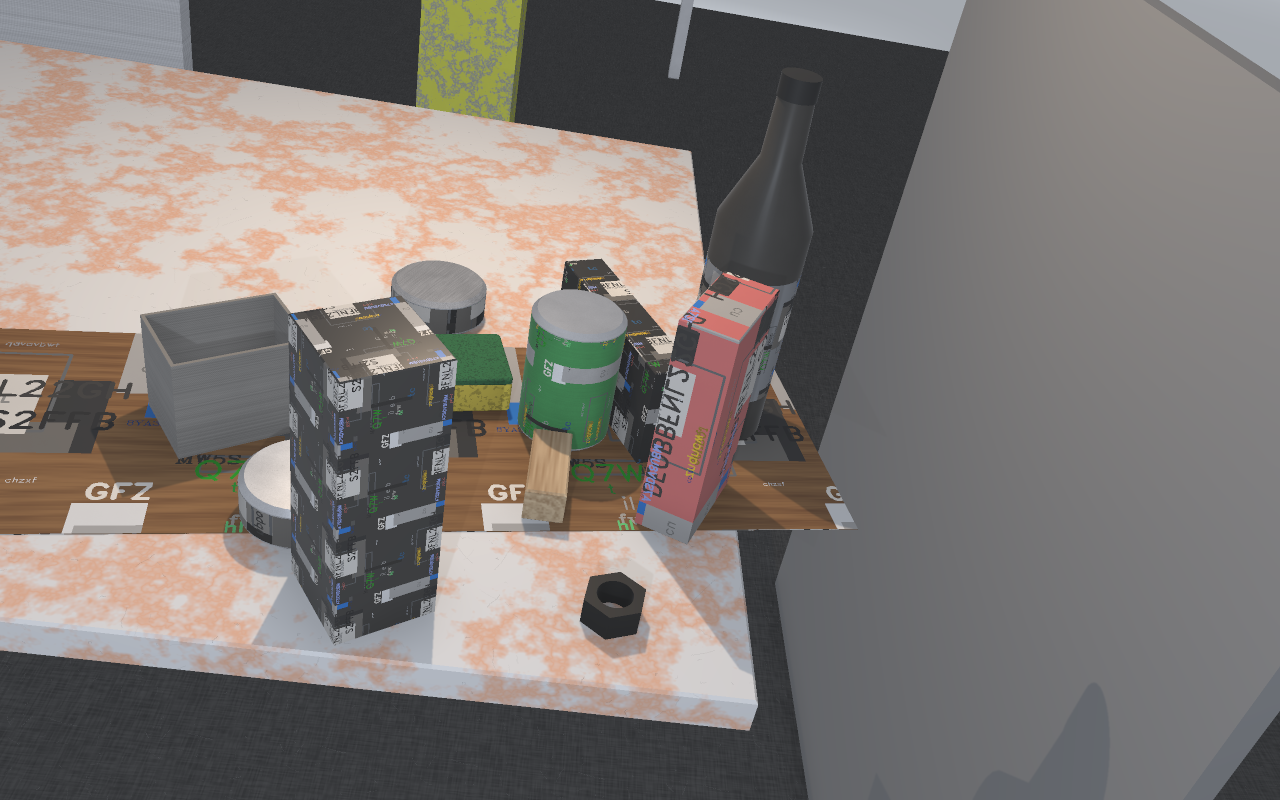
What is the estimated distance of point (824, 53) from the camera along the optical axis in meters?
4.78

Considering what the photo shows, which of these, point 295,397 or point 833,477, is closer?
point 295,397

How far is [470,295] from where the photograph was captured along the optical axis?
976mm

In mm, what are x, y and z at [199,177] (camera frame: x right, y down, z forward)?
(-464, -234, 1151)

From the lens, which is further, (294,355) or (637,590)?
(637,590)

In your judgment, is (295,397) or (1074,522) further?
(1074,522)

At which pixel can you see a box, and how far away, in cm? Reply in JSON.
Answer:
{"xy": [368, 462], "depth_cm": 60.2}

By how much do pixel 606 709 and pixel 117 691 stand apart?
1093mm

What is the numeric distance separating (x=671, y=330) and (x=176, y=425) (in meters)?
0.47

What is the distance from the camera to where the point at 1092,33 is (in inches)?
39.86

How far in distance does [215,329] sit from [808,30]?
4.68 metres

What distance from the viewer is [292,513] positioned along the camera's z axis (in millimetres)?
685

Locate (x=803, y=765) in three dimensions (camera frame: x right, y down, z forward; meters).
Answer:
(0.239, 0.535, 1.601)

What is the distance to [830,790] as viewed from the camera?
146.4 centimetres

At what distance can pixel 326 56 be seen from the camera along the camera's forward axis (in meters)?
3.70

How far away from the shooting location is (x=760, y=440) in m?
0.93

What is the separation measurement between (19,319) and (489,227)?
0.46 m

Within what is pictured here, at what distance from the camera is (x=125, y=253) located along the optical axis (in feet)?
3.29

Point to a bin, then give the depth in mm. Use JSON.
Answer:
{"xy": [221, 384], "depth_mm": 771}
